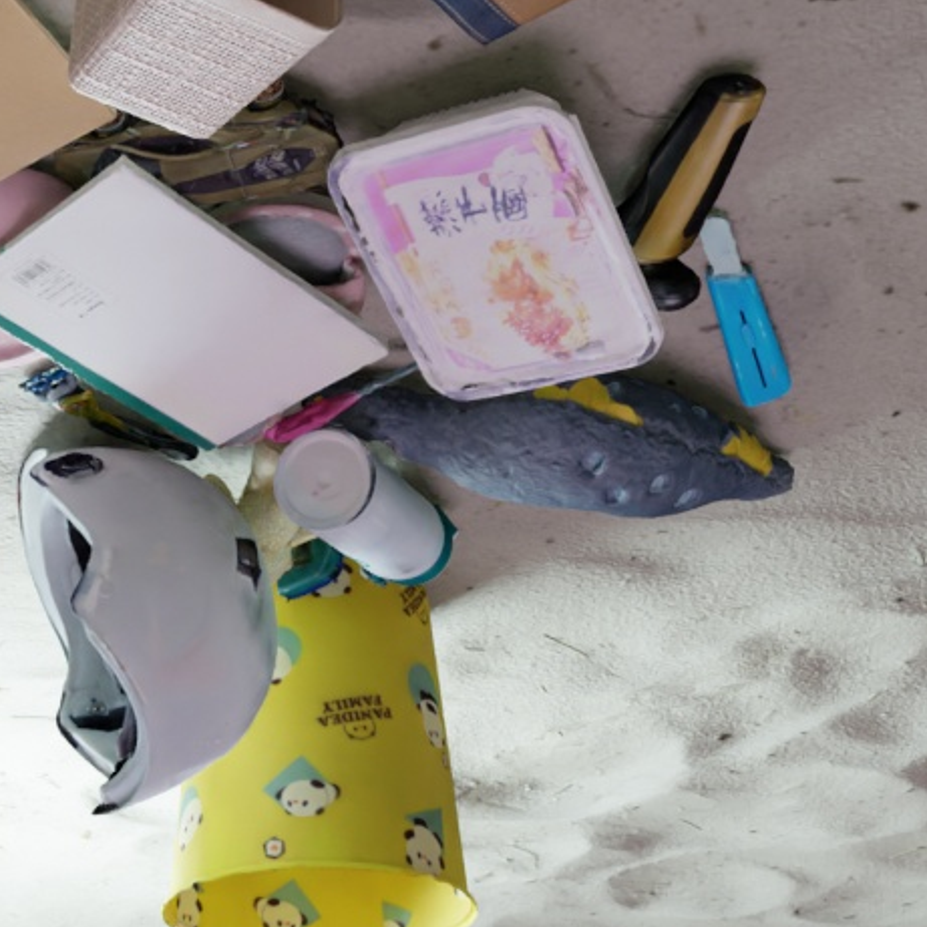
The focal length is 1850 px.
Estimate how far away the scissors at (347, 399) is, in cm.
114.6
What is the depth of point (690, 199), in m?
0.964
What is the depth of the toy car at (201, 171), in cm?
98.0
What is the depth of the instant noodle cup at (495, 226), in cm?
98.2
